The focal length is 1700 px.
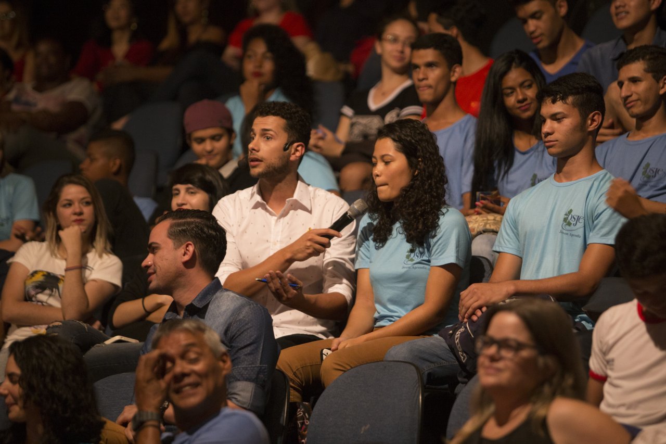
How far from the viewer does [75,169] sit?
11102 millimetres

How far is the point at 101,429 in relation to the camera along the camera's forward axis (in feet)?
17.5

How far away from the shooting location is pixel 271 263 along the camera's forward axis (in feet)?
22.9

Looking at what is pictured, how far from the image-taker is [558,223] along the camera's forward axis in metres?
6.40

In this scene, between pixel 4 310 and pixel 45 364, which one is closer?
pixel 45 364

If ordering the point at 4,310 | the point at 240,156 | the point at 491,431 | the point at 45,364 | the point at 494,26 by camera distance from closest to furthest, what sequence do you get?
the point at 491,431 < the point at 45,364 < the point at 4,310 < the point at 240,156 < the point at 494,26

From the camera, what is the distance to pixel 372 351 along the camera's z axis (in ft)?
20.7

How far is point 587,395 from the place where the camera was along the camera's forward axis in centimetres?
471

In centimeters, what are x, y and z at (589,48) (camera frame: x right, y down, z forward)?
(140, -94, 922)

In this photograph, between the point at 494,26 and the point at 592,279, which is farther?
the point at 494,26

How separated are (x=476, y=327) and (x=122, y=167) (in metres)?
5.16

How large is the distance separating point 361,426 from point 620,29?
4.57m

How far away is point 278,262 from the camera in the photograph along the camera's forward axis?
695 centimetres

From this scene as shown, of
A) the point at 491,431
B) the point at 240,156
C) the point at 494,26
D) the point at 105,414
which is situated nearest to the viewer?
the point at 491,431

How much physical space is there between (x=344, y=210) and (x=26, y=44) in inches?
289

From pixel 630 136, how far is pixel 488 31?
5285 mm

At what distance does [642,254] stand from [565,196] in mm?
1900

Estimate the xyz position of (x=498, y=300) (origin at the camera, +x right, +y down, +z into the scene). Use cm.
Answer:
(57, 27, 589)

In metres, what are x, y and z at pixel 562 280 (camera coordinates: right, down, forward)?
(0.81, 0.21, 5.97)

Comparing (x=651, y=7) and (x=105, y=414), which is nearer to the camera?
(x=105, y=414)

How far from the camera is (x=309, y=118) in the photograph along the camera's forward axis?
26.8 ft

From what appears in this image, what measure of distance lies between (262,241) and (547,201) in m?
1.57

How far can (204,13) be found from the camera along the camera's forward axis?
556 inches
